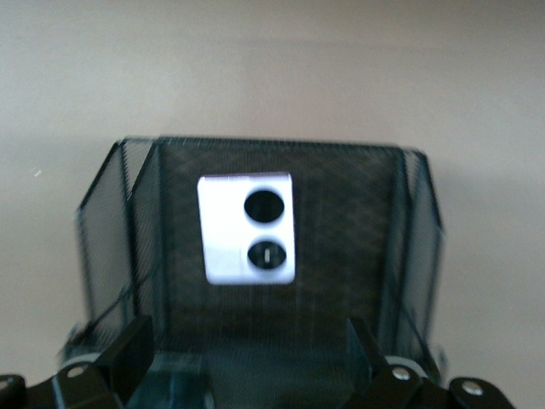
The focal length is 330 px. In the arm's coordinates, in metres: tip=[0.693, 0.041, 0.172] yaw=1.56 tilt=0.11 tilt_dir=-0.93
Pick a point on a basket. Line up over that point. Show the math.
Basket: at (417, 238)
Going straight down, the gripper lands at: (273, 247)
Error right in the image ~ 0.117 m
Error up in the image ~ 0.014 m
Image right, in the arm's axes = (cos(yaw), sin(yaw)) = (cos(1.56), sin(1.56)) = (0.011, 1.000)
Image up, in the arm's axes = (-sin(yaw), cos(yaw)) = (-1.000, 0.011)
Move = error right * image right + error up * image up = 0.117 * (0.011, 1.000) + 0.014 * (-1.000, 0.011) = (-0.013, 0.117) m
Target = tip + move = (0.693, 0.041) + (-0.013, 0.117) = (0.680, 0.158) m
Distance to move = sqrt((-0.013)**2 + 0.117**2) = 0.118 m
Lined up to begin with (within 0.02 m)? 0.118 >= 0.02, so no
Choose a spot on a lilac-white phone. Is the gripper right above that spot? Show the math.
Lilac-white phone: at (248, 229)
Going straight down, the gripper lands at: (273, 247)
Error right in the image ~ -0.021 m
Error up in the image ~ 0.018 m
Image right, in the arm's axes = (cos(yaw), sin(yaw)) = (cos(1.56), sin(1.56)) = (0.011, 1.000)
Image up, in the arm's axes = (-sin(yaw), cos(yaw)) = (-1.000, 0.011)
Move = error right * image right + error up * image up = -0.021 * (0.011, 1.000) + 0.018 * (-1.000, 0.011) = (-0.018, -0.021) m
Target = tip + move = (0.693, 0.041) + (-0.018, -0.021) = (0.675, 0.020) m
Distance to move = sqrt((-0.018)**2 + (-0.021)**2) = 0.028 m
Lined up (within 0.02 m)? 0.028 >= 0.02, so no
